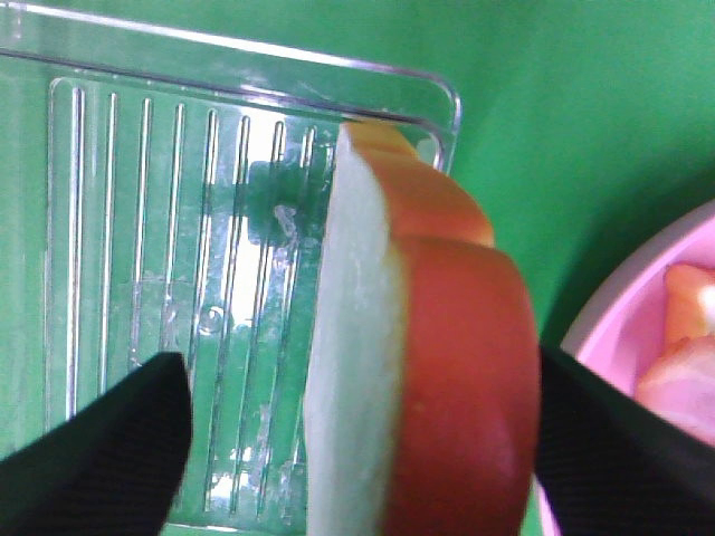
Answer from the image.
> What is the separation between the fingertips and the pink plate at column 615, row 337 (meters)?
0.127
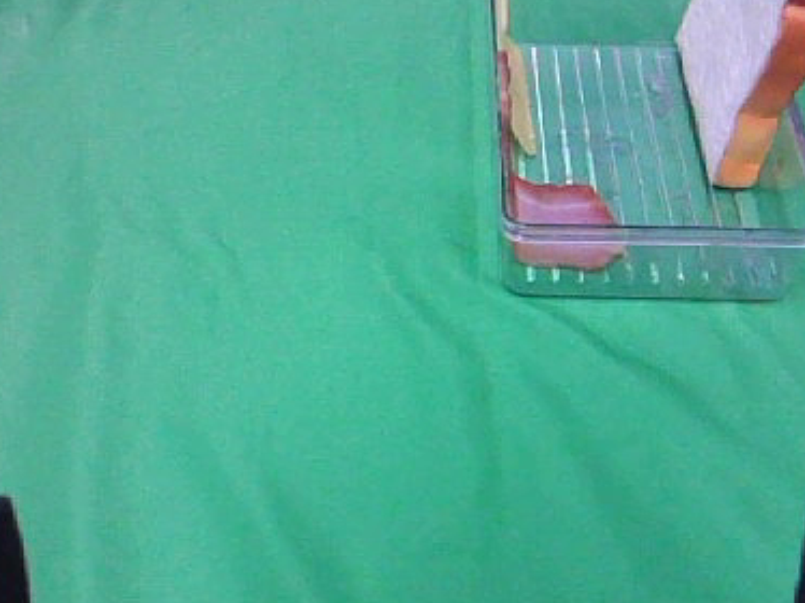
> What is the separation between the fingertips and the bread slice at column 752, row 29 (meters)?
0.399
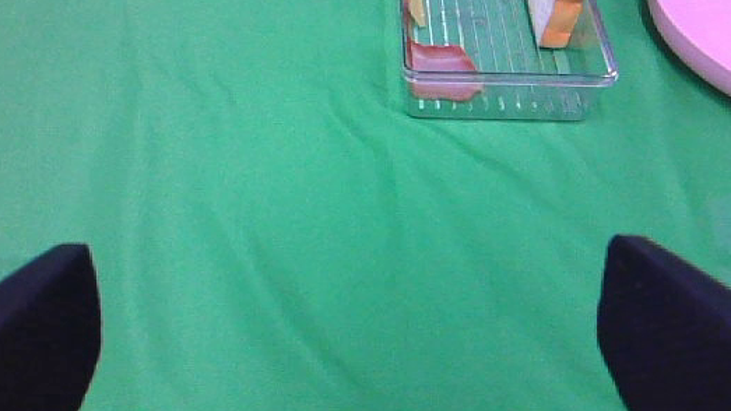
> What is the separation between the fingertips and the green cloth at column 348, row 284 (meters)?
0.273
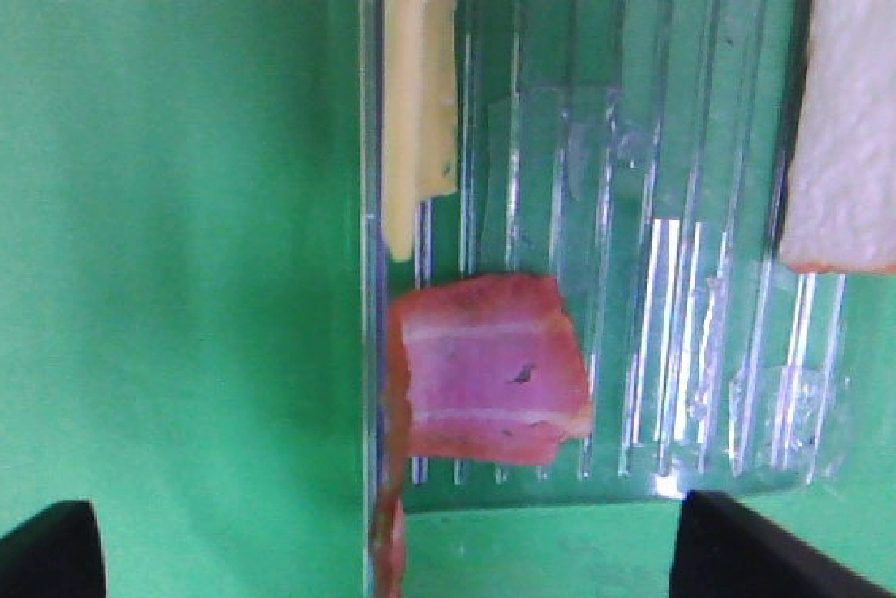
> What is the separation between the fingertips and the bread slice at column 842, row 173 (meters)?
0.133
